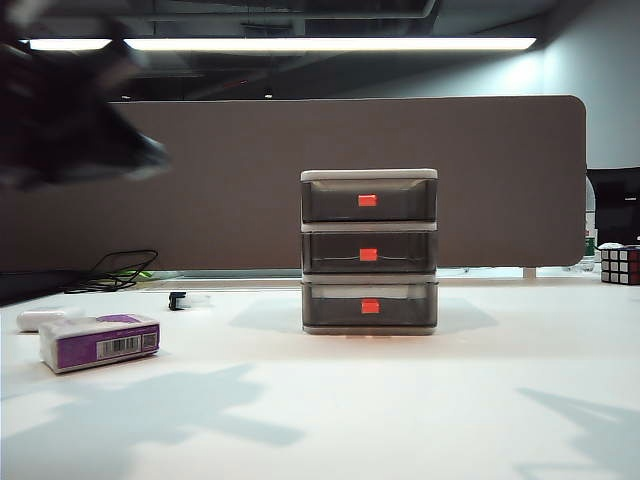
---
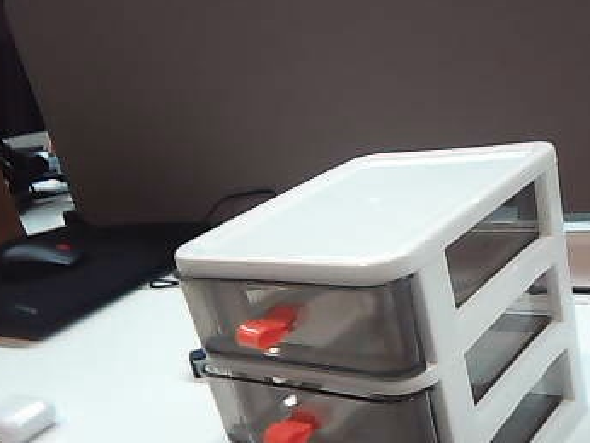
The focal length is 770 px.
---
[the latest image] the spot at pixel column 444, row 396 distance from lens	30.9 cm
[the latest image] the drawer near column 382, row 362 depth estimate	30.4 cm
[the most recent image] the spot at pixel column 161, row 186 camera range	101.2 cm
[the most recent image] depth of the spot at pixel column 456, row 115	73.1 cm
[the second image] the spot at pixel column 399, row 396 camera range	30.5 cm
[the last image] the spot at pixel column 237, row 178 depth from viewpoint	92.8 cm
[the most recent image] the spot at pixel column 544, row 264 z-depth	38.6 cm
